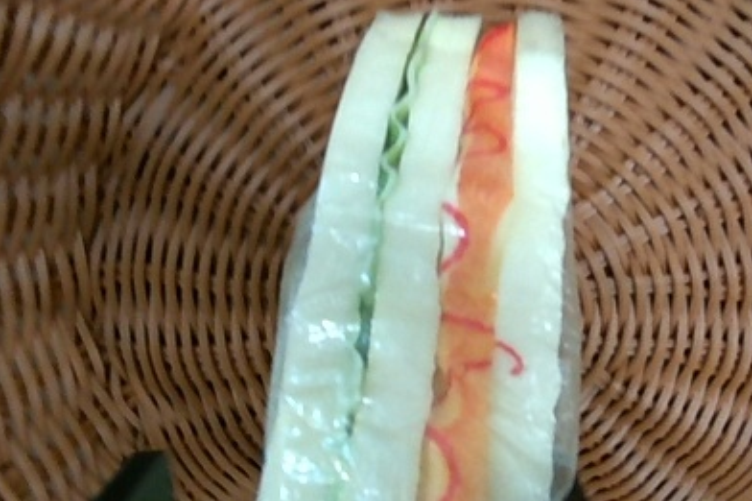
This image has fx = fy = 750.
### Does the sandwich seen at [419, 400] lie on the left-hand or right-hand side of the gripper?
right

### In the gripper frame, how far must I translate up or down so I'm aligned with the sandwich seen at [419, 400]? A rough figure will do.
30 mm up

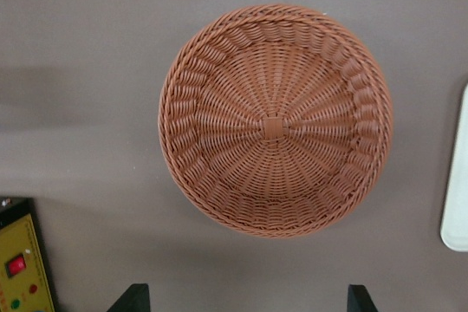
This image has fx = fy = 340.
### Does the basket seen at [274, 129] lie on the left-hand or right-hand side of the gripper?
right

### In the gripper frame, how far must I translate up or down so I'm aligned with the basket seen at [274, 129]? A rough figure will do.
73 mm up

